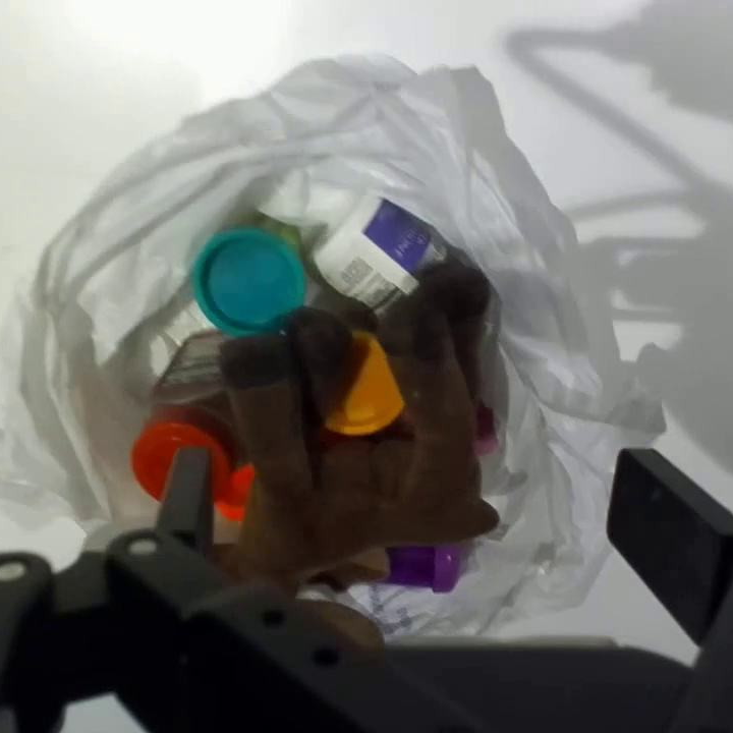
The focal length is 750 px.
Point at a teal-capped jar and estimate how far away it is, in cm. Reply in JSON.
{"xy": [248, 280], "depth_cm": 32.7}
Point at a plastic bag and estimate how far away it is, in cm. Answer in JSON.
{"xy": [393, 133], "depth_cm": 29.0}
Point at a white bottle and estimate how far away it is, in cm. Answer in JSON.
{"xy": [369, 249], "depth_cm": 32.0}
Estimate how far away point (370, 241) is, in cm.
31.8
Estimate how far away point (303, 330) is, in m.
0.31
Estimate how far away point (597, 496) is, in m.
0.34
